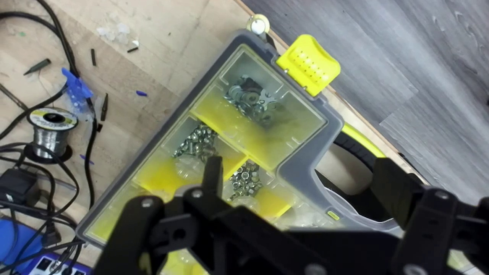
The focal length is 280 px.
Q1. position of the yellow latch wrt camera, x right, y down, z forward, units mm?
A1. 54, -63, 239

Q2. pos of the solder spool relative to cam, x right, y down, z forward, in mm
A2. -241, -5, 347

